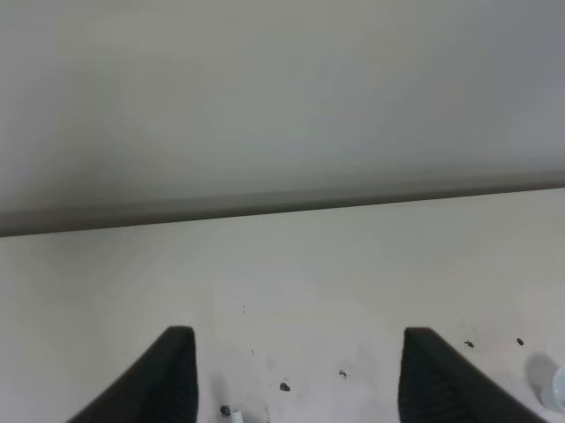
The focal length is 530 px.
<question>Depth reading at point [439, 208]?
A. 72.2 centimeters
B. 20.3 centimeters
C. 38.3 centimeters
D. 136.0 centimeters</question>
<answer>A. 72.2 centimeters</answer>
<question>Quick one: depth of point [81, 234]?
A. 25.1 centimeters
B. 54.9 centimeters</question>
<answer>B. 54.9 centimeters</answer>
<question>Point [69, 241] is less than 30 centimeters from camera, true?
A. Yes
B. No</question>
<answer>B. No</answer>
<question>So which is further, point [455, 312] or point [169, 334]?
A. point [169, 334]
B. point [455, 312]</question>
<answer>B. point [455, 312]</answer>
<question>What distance separates point [385, 246] from the camera?
A. 145.3 centimeters
B. 66.4 centimeters
C. 317.7 centimeters
D. 694.7 centimeters</question>
<answer>B. 66.4 centimeters</answer>
<question>how about point [28, 336], is it farther than 90 centimeters from the camera
A. Yes
B. No</question>
<answer>B. No</answer>
